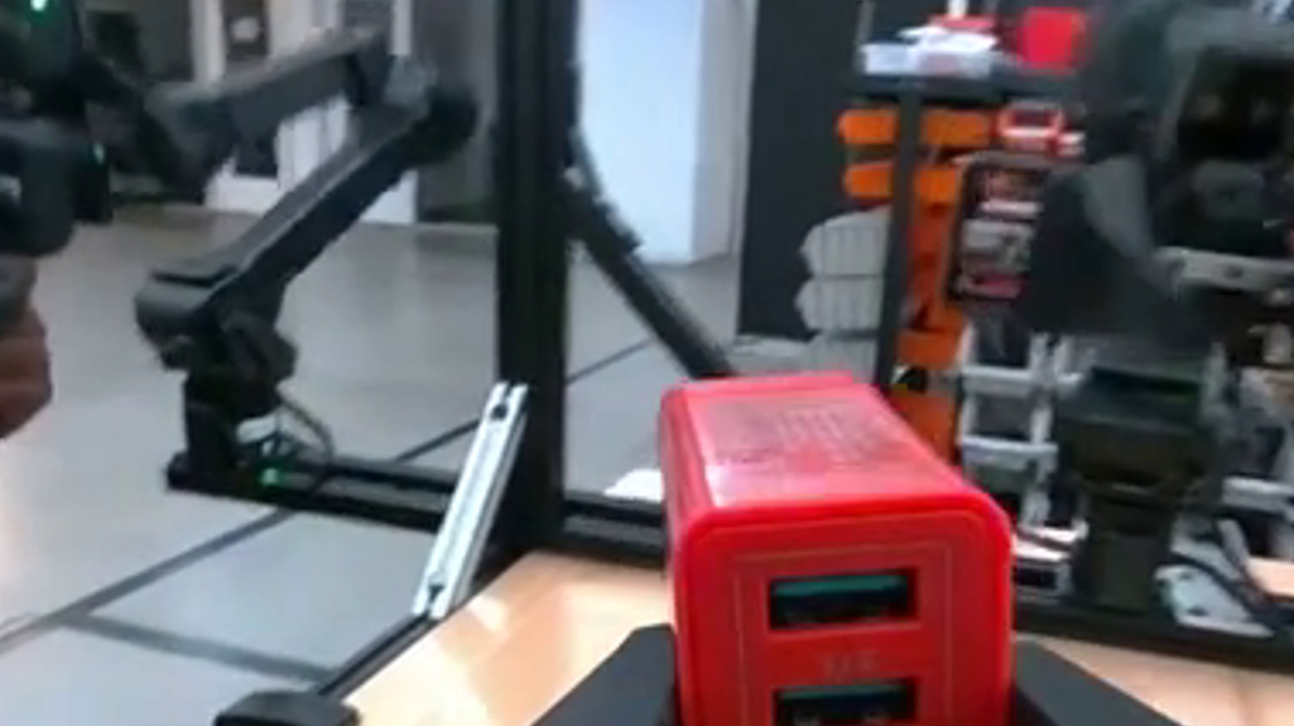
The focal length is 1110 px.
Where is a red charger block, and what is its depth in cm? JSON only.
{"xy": [833, 672], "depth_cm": 8.8}
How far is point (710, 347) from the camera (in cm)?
64.9
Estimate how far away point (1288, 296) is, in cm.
39.1
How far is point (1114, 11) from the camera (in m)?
0.450
